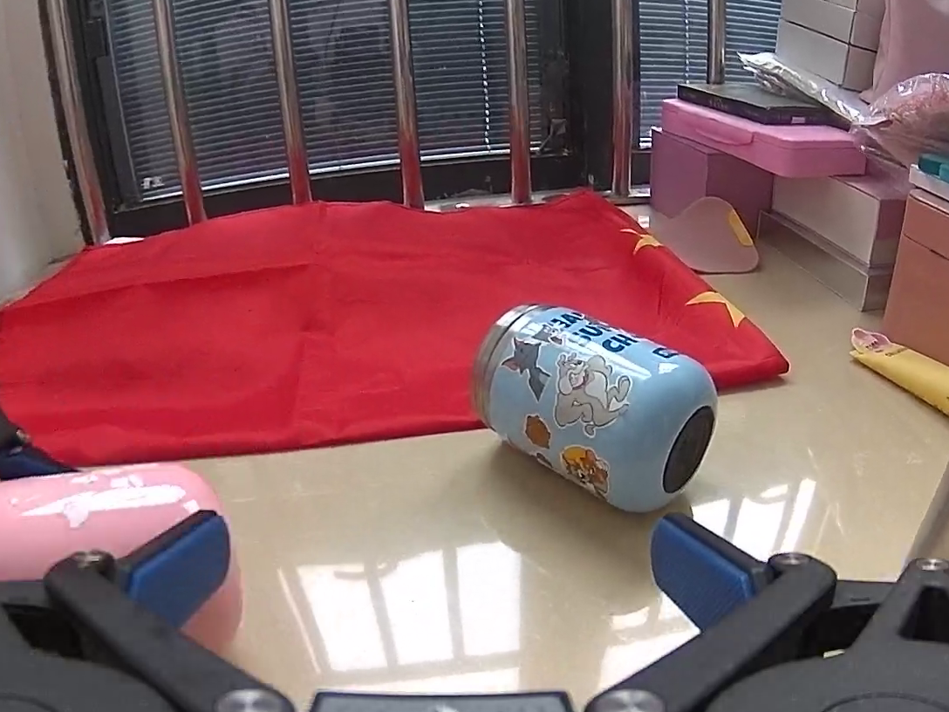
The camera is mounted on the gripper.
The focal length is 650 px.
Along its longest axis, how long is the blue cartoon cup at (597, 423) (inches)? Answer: My estimate is 5.0 in.
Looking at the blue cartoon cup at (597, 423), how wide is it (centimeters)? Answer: Maybe 7.7 cm.
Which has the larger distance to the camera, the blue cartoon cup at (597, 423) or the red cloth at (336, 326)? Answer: The red cloth, it's more distant.
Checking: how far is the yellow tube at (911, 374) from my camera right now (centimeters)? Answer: 37.8 cm.
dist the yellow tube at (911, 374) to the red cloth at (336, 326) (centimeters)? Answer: 43.0 cm or so.
